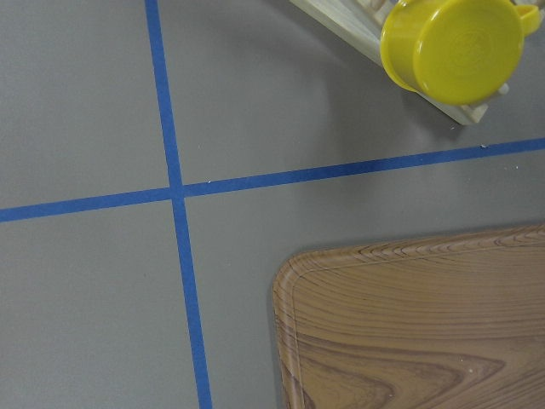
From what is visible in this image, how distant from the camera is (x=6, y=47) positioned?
30.9cm

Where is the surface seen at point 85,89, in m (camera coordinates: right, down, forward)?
(-0.148, -0.092, 0.313)

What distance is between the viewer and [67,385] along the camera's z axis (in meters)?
0.304

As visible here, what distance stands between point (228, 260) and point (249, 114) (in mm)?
120

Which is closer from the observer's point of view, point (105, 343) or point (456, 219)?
point (105, 343)

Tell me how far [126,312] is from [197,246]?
0.075 m

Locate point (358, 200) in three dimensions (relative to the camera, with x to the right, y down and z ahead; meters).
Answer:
(0.072, -0.005, 0.330)

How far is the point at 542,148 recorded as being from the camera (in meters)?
0.348

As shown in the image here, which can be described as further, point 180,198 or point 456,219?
point 456,219

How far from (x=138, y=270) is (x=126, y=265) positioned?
0.033ft

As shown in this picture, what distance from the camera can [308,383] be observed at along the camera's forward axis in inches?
12.08

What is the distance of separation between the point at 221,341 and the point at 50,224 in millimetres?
162

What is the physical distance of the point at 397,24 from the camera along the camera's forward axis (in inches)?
11.01

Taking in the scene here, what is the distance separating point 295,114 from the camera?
0.328m

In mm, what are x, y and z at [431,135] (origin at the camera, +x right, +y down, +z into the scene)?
(136, -60, 339)

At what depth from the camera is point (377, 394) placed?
1.022 feet

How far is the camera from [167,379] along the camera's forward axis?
12.23 inches

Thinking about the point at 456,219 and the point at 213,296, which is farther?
the point at 456,219

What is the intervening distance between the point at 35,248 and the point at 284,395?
0.226m

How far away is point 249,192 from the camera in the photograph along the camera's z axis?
32.2 cm

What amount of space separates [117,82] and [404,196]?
0.827 feet
